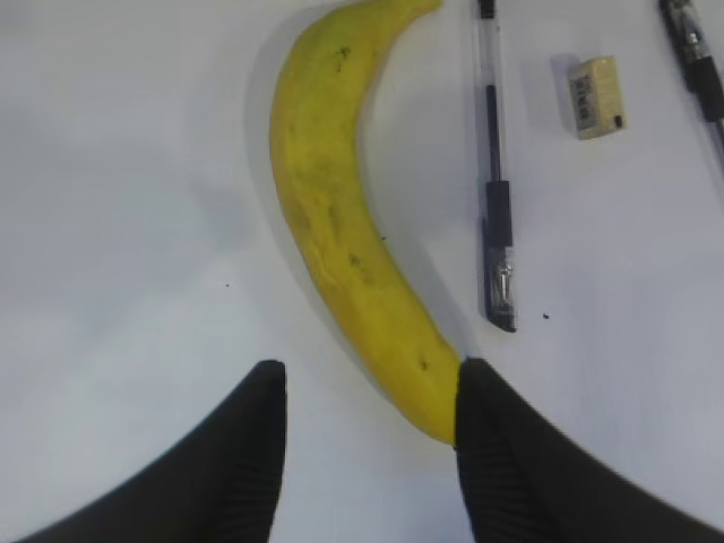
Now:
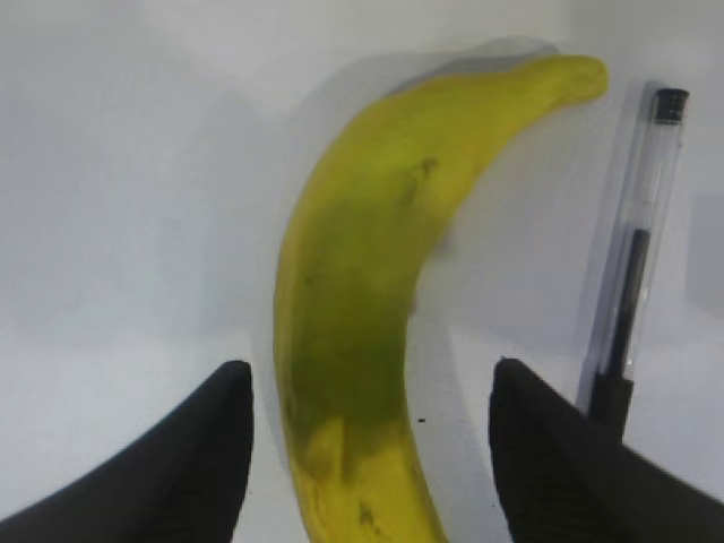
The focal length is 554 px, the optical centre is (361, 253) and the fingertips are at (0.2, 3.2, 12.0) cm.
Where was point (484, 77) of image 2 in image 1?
[367, 2]
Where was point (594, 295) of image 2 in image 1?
[471, 134]
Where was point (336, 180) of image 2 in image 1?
[293, 70]
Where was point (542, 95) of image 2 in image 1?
[402, 6]
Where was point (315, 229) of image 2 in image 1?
[288, 99]
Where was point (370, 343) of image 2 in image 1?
[335, 160]
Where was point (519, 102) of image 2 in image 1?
[390, 11]
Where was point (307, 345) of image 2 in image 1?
[297, 166]
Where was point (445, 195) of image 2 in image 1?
[359, 70]
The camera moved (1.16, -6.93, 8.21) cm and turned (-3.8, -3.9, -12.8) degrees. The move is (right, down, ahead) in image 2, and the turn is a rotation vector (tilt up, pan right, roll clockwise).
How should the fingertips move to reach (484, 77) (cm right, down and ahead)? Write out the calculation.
In image 1: (367, 2)
Lens distortion: small
Corrected for the turn = (367, 2) rotated by (3.8, 3.9, 12.8) degrees = (467, -33)
Disparity in y = -33 - 77 = -110 px
Pixels from centre = -33 - 253 = -286 px
Depth = (focal length * move down - pixels from centre * move ahead) / disparity = (554 * (-6.93) - (-286) * 8.21) / (-110) = (-3839.22 - (-2348.06)) / (-110) = -1491.16 / (-110) = 13.6 cm
Right of the camera = (x - centre x) * depth / focal length = (484 - 361) * 13.6 / 554 = 3.0 cm
Down from the camera = (y - centre y) * depth / focal length = (77 - 253) * 13.6 / 554 = -4.3 cm
From the fingertips = (right, down, depth) - fingertips = (3.0, -4.3, 13.6) - (0.2, 3.2, 12.0) = (2.8, -7.5, 1.6) cm
Between the fingers? no
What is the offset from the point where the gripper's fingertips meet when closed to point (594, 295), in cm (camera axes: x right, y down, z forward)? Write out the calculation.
In image 1: (471, 134)
Lens distortion: small
Corrected for the turn = (471, 134) rotated by (3.8, 3.9, 12.8) degrees = (541, 126)
Disparity in y = 126 - 295 = -169 px
Pixels from centre = 126 - 253 = -127 px
Depth = (focal length * move down - pixels from centre * move ahead) / disparity = (554 * (-6.93) - (-127) * 8.21) / (-169) = (-3839.22 - (-1042.67)) / (-169) = -2796.55 / (-169) = 16.5 cm
Right of the camera = (x - centre x) * depth / focal length = (594 - 361) * 16.5 / 554 = 6.9 cm
Down from the camera = (y - centre y) * depth / focal length = (295 - 253) * 16.5 / 554 = 1.3 cm
From the fingertips = (right, down, depth) - fingertips = (6.9, 1.3, 16.5) - (0.2, 3.2, 12.0) = (6.7, -1.9, 4.5) cm
Between the fingers? no
